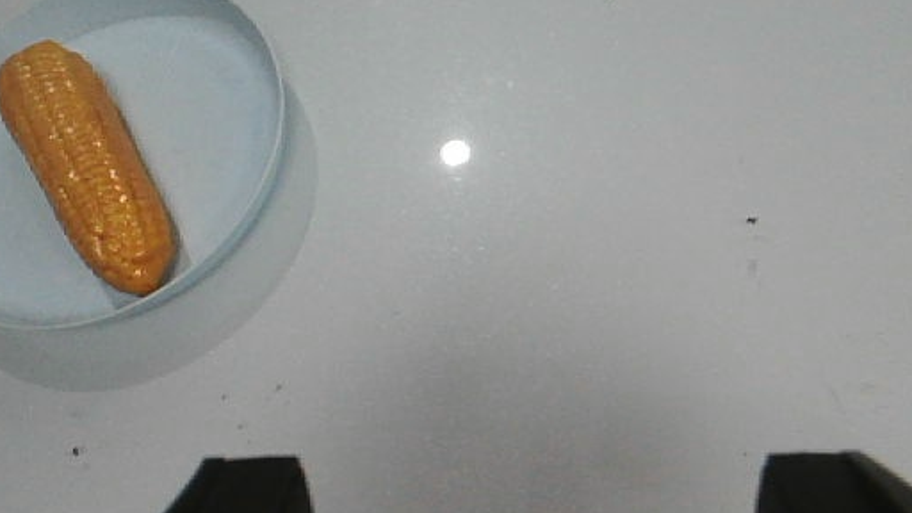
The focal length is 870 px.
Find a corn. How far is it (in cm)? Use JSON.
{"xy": [61, 114], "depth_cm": 38.5}
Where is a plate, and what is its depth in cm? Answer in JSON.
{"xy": [187, 66], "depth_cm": 43.1}
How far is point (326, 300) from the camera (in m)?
0.374
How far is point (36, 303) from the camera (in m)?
0.392
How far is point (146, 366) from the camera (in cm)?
37.6
